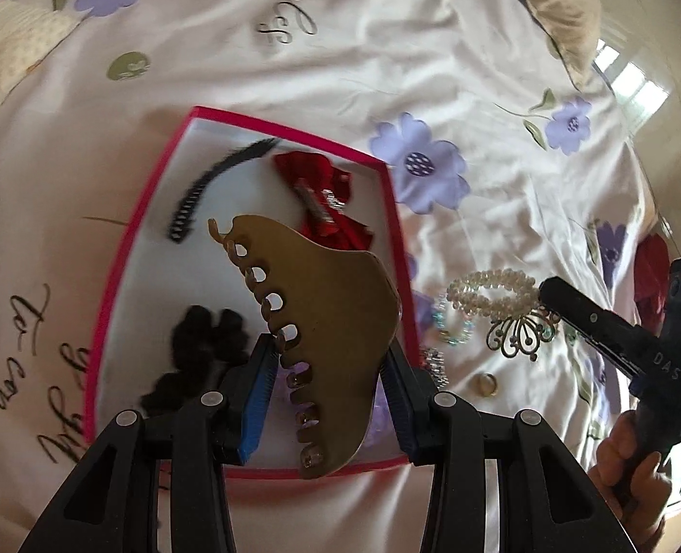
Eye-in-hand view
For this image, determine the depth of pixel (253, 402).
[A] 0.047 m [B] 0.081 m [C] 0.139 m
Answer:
[B]
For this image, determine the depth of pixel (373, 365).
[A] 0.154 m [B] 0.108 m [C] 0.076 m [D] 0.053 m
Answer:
[B]
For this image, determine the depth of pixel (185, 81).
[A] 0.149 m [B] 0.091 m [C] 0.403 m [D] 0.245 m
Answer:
[D]
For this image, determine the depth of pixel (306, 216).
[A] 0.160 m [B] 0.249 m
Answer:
[B]
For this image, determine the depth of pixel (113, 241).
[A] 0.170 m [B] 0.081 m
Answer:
[A]
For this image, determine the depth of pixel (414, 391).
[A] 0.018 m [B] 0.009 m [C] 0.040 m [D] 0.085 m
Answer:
[D]
